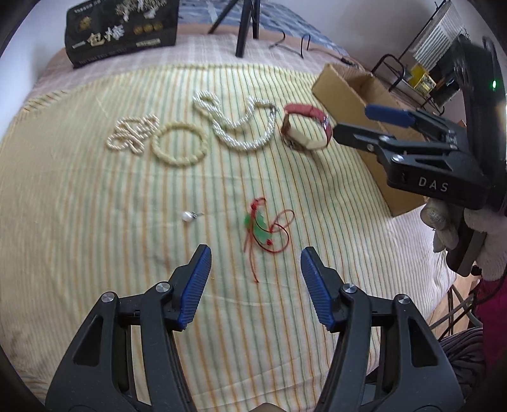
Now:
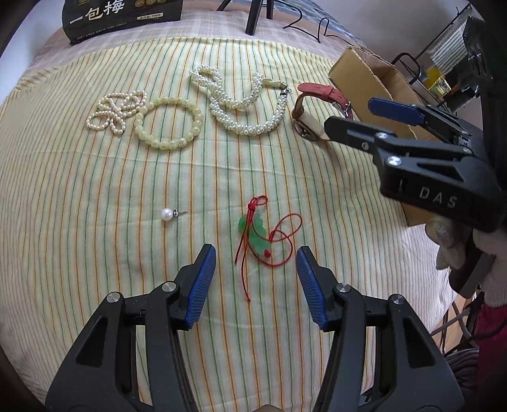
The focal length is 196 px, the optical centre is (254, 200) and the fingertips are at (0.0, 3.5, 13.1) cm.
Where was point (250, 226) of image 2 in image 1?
[253, 221]
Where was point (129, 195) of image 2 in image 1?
[153, 203]
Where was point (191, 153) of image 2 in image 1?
[202, 167]
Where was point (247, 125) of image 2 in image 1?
[244, 142]
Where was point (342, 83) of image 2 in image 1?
[324, 97]
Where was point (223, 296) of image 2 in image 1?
[236, 279]
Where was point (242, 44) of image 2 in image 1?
[234, 68]
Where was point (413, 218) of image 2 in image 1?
[397, 209]
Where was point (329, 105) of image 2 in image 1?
[311, 120]
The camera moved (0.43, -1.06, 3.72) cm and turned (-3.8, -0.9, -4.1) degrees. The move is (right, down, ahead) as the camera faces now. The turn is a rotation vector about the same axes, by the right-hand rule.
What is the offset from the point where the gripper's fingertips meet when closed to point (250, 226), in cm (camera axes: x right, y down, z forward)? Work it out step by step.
Same point in image 1: (253, 221)
Lens distortion: small
Without the rotation = (253, 221) rotated by (3.8, 0.9, 4.1) degrees = (255, 208)
Parallax in y = 208 - 226 = -18 px
Pixels from centre = 208 - 200 = 8 px
Depth = (focal length * move down - pixels from centre * move ahead) / parallax = (196 * (-1.06) - 8 * 3.72) / (-18) = (-207.76 - 29.76) / (-18) = -237.52 / (-18) = 13.2 cm
Right of the camera = (x - centre x) * depth / focal length = (250 - 254) * 13.2 / 196 = -0.3 cm
Down from the camera = (y - centre y) * depth / focal length = (226 - 200) * 13.2 / 196 = 1.8 cm
Offset = (right, down, depth) - fingertips = (-0.3, 1.8, 13.2) - (0.0, 3.5, 13.1) = (-0.3, -1.7, 0.1) cm
Between the fingers? maybe
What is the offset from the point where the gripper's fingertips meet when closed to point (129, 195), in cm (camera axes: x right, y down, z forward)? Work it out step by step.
Same point in image 1: (153, 203)
Lens distortion: too large to triangulate
Estimated depth ≈ 11.9 cm
Right of the camera ≈ -8.9 cm
Down from the camera ≈ -0.3 cm
Offset = (right, down, depth) - fingertips = (-8.9, -0.3, 11.9) - (0.0, 3.5, 13.1) = (-8.9, -3.8, -1.2) cm
Between the fingers? no
